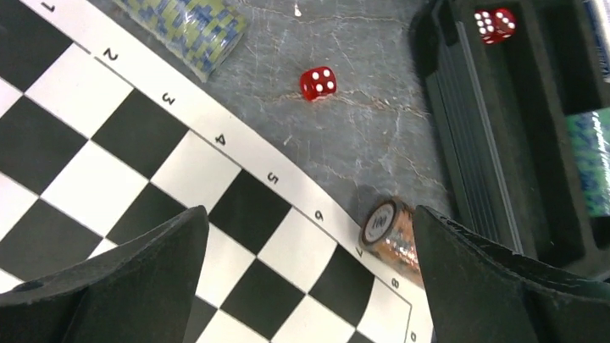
Estimate the distance from the camera to the red die at pixel (318, 80). [inches]
Answer: 8.7
hand lined up w/ the red die at pixel (318, 80) to within 0.8 inches? (Y/N)
Answer: Y
